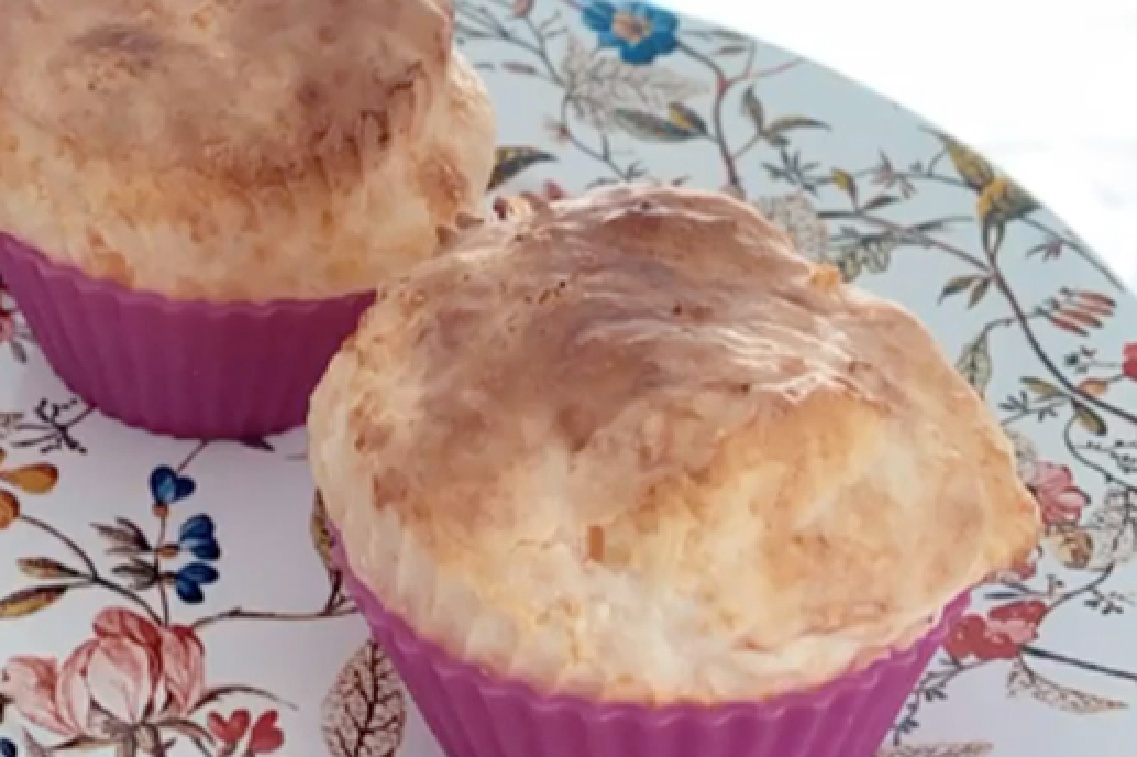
The maximum extent of the golden brown crust at [660, 458] is roughly 8 centimeters.
In camera coordinates, the golden brown crust at [660, 458] has a depth of 34 centimeters.
